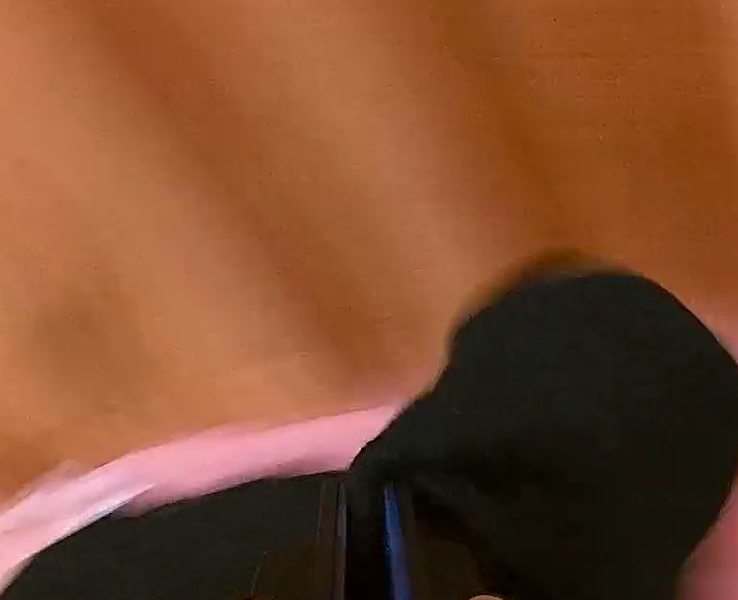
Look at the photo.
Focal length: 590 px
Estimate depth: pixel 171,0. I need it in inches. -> about 8.9 inches
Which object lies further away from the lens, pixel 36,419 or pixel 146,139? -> pixel 36,419
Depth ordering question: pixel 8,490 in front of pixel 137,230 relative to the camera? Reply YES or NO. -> NO
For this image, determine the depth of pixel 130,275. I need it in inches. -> about 13.0 inches
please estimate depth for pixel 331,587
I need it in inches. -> about 3.3 inches
